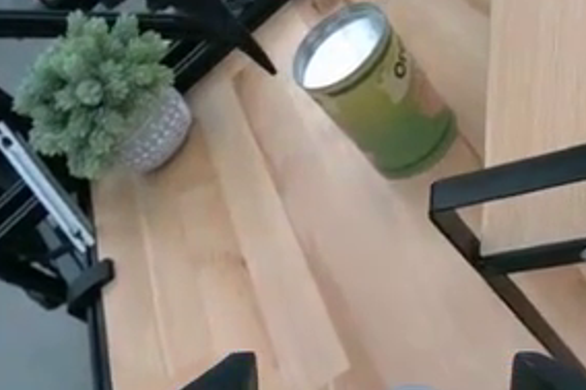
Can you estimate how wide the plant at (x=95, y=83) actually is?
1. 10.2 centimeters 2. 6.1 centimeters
1. 10.2 centimeters
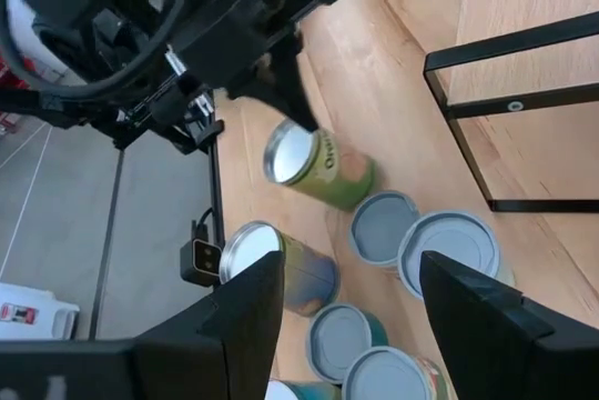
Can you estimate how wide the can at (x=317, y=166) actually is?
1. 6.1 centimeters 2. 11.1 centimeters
1. 6.1 centimeters
